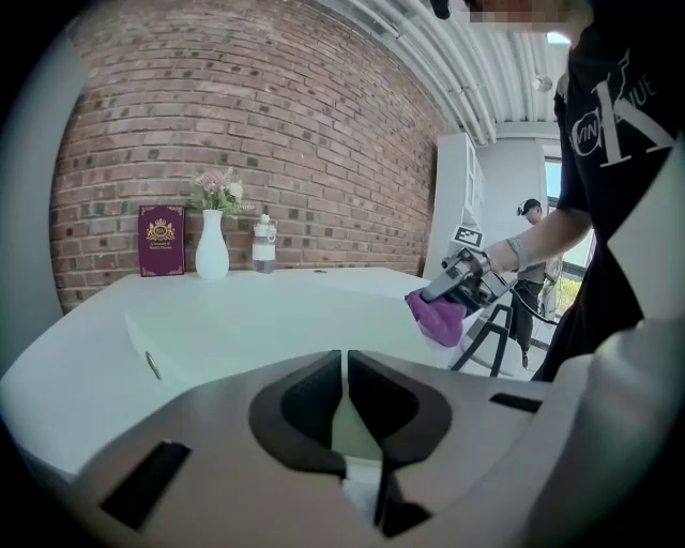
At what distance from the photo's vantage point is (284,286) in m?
0.454

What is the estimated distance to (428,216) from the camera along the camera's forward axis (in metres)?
1.316

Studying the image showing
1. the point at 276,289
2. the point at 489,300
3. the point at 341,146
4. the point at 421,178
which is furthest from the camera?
the point at 421,178

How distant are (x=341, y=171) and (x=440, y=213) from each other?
91.9 centimetres

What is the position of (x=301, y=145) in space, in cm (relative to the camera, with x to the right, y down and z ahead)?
(-17.4, -53.4, 57.3)

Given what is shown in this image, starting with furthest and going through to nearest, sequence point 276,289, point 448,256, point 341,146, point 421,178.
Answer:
1. point 421,178
2. point 341,146
3. point 276,289
4. point 448,256

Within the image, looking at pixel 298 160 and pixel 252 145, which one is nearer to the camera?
pixel 252 145

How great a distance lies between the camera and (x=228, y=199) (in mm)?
378

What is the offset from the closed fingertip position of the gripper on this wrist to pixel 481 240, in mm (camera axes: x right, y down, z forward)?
(265, -114, 149)

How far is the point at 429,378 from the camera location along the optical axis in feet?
0.211

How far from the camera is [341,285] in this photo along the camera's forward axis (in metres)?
0.534

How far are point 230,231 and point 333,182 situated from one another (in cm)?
49.7

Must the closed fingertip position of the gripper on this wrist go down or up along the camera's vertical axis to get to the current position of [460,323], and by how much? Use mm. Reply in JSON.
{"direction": "down", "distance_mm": 34}

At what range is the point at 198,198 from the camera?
355mm

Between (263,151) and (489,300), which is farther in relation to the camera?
(263,151)

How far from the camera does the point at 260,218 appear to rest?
20.61 inches

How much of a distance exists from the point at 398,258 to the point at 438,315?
96.5 centimetres

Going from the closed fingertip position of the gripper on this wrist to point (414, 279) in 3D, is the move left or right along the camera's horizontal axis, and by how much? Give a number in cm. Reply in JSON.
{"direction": "right", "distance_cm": 35.0}

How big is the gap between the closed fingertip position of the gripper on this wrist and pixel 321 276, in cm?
51.5

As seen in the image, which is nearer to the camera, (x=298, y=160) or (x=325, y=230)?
(x=298, y=160)

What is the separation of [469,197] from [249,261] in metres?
1.583

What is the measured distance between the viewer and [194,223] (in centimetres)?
42.7

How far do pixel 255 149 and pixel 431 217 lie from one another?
145.6cm

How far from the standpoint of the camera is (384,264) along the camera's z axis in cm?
107.5

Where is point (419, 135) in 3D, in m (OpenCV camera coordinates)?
(0.622, -1.103, 1.013)

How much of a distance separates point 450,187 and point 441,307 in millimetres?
1311

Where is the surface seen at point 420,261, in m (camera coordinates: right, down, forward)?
(0.702, -0.082, 1.378)
